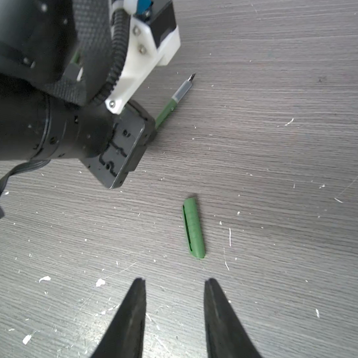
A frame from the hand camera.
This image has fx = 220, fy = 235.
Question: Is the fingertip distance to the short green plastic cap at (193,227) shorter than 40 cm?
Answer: Yes.

